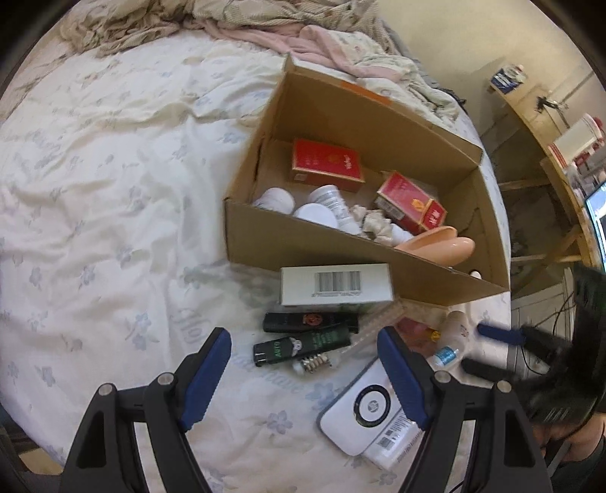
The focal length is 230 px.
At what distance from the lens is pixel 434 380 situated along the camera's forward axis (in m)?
0.068

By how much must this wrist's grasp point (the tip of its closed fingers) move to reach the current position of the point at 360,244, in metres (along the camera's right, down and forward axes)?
(0.034, -0.048, 0.010)

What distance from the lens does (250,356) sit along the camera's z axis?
6.99 inches

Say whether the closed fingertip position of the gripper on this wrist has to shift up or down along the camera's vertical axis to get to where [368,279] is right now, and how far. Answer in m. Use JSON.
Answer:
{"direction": "up", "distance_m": 0.026}

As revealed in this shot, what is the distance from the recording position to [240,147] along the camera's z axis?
23.4cm

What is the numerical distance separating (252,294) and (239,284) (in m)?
0.013

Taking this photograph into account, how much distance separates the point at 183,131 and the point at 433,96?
612mm

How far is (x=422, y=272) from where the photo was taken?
164 mm

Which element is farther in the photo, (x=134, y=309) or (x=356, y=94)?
(x=356, y=94)

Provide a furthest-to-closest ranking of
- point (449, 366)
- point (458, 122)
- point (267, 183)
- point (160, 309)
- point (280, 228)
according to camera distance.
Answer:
point (458, 122), point (267, 183), point (449, 366), point (160, 309), point (280, 228)

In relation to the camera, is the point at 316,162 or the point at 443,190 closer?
the point at 316,162

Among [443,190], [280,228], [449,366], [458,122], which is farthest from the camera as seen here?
[458,122]

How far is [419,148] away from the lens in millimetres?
242

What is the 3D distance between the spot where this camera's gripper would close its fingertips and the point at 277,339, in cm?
5.6

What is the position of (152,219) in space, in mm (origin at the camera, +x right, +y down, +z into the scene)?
(-146, -45, 186)

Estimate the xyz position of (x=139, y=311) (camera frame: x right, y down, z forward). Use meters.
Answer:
(-0.137, 0.037, 0.156)

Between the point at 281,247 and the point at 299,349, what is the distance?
77mm

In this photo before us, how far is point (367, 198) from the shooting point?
27.4 cm

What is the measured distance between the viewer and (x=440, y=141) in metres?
0.223

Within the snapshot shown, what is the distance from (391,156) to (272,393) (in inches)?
11.75

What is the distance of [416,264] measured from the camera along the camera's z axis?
6.01 inches

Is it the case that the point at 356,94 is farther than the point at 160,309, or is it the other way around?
the point at 356,94

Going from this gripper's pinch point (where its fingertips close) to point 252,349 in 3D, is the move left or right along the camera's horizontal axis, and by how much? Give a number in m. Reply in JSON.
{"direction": "left", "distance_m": 0.043}

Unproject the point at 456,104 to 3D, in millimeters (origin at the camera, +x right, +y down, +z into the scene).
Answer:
(401, -428, 403)

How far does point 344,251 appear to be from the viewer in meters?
0.152

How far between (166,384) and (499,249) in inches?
12.27

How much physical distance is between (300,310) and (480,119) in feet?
4.038
